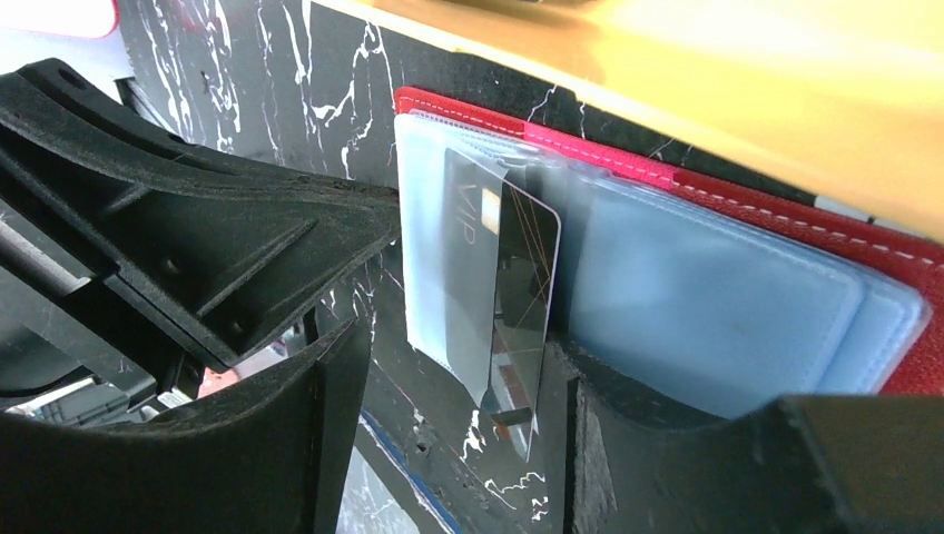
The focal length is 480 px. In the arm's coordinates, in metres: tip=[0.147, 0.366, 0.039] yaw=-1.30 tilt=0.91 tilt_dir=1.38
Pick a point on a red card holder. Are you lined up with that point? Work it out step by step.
Red card holder: at (896, 253)
Going straight down, the gripper lands at: (469, 317)
Gap right in the picture ≈ 0.090 m
Gap up in the picture ≈ 0.054 m
Picture right, in the arm's axes = (cos(yaw), sin(yaw)) = (cos(-1.30), sin(-1.30)) = (0.267, -0.964)
Picture up, in the arm's axes = (-sin(yaw), cos(yaw)) = (0.964, 0.267)
Move = gap right · picture right + gap up · picture up = 0.090 · (0.267, -0.964) + 0.054 · (0.964, 0.267) = (0.076, -0.072) m
Target = tip + move = (0.147, 0.366) + (0.076, -0.072) = (0.223, 0.294) m
Distance to move = √(0.076² + (-0.072)²) = 0.105 m
Lined up (within 0.02 m)? 0.105 ≥ 0.02, so no
